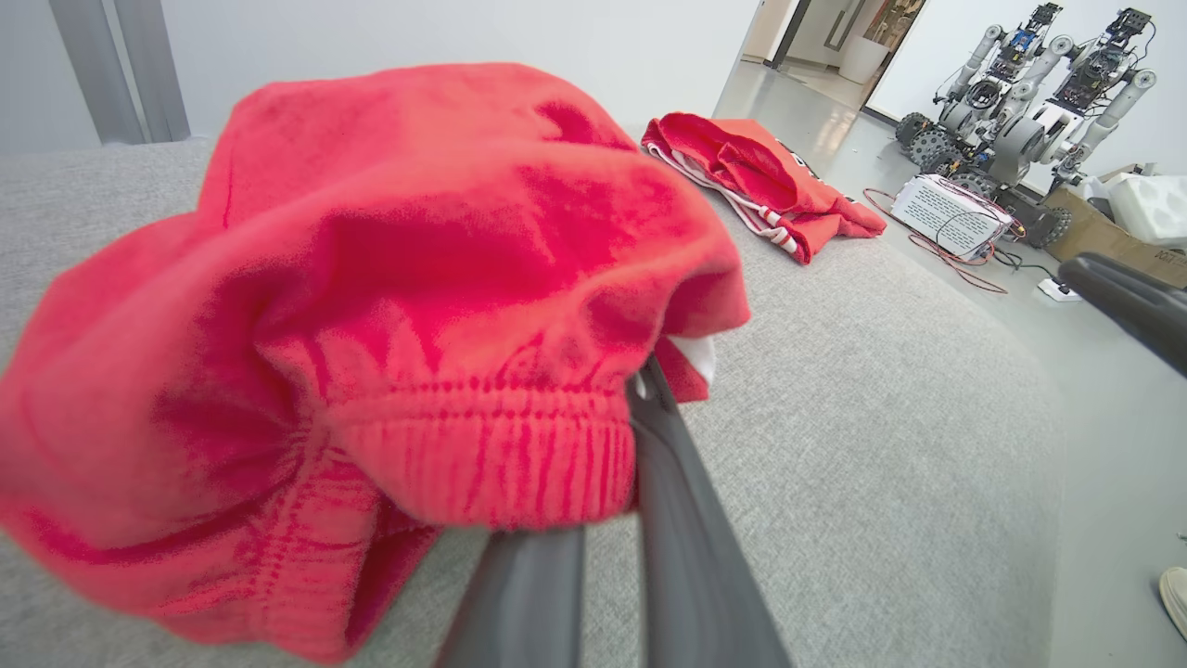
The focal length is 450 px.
Determine the physical width of the white box.
(A) 0.19 m
(B) 0.06 m
(C) 0.03 m
(D) 0.11 m
Answer: (A) 0.19 m
How long is the white box in actual size?
(A) 0.77 m
(B) 1.14 m
(C) 0.51 m
(D) 0.34 m
Answer: (D) 0.34 m
What's the range from the camera to the white box?
(A) 0.99 m
(B) 1.46 m
(C) 2.15 m
(D) 3.16 m
Answer: (B) 1.46 m
